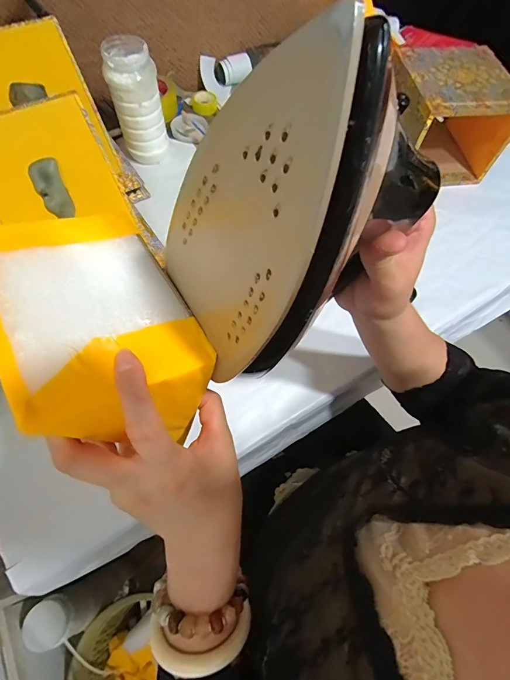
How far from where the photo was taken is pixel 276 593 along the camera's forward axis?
27.5 cm

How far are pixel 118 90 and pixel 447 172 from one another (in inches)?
23.64

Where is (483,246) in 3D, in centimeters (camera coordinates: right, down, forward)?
(39.5, -16.1, 59.9)

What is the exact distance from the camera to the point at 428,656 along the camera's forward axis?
0.18 metres

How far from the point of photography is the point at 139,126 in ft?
1.91

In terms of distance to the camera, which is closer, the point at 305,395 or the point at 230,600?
the point at 230,600

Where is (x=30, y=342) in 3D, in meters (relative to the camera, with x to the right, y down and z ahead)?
(-0.124, 0.001, 0.192)

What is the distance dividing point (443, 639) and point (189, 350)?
8.14 inches

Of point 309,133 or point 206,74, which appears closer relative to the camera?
point 309,133

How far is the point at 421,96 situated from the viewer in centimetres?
54.3

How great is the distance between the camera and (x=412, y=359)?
34.7 centimetres

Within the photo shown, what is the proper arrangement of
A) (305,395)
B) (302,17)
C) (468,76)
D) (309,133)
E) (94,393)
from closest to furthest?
(309,133) → (94,393) → (305,395) → (468,76) → (302,17)

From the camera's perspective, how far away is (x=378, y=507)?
11.11 inches

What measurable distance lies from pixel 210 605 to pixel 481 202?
2.447 ft

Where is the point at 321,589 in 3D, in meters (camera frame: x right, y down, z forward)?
(0.049, 0.183, 0.255)

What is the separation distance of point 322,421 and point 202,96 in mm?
690

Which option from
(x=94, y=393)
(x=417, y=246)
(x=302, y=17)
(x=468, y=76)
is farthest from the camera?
(x=302, y=17)

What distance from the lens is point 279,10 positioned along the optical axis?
2.383 feet

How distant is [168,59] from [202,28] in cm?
8.8

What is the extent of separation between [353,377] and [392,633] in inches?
12.41

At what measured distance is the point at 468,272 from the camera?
1.865ft

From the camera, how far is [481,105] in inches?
21.01

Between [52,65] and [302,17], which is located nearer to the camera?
[52,65]
